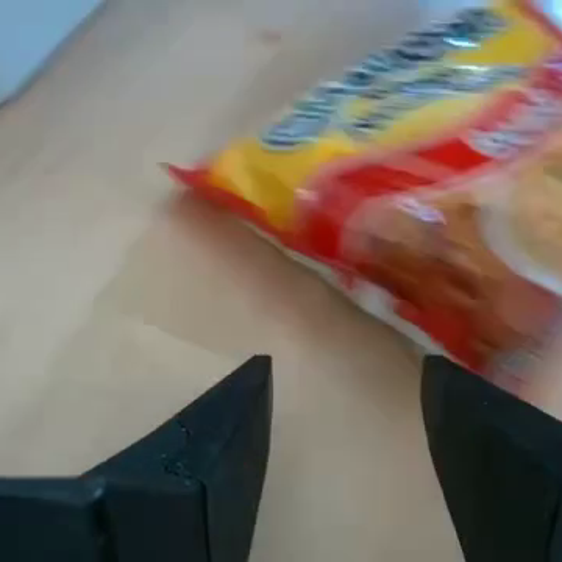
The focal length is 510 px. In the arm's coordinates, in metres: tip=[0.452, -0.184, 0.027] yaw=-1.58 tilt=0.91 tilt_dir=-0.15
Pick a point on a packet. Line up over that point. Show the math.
Packet: at (481, 186)
Spot straight below the gripper: (318, 411)
Gap right in the picture ≈ 0.035 m
Gap up in the picture ≈ 0.048 m
Picture right, in the arm's axes = (cos(yaw), sin(yaw)) = (cos(-1.58), sin(-1.58)) = (-0.009, -1.000)
Picture up, in the arm's axes = (-sin(yaw), cos(yaw)) = (1.000, -0.009)
Move = gap right × picture right + gap up × picture up = 0.035 × (-0.009, -1.000) + 0.048 × (1.000, -0.009) = (0.048, -0.035) m
New position = tip + move = (0.452, -0.184) + (0.048, -0.035) = (0.500, -0.219) m
Length of the move = √(0.048² + (-0.035)²) = 0.059 m
Already lined up (within 0.02 m)? 0.059 ≥ 0.02, so no
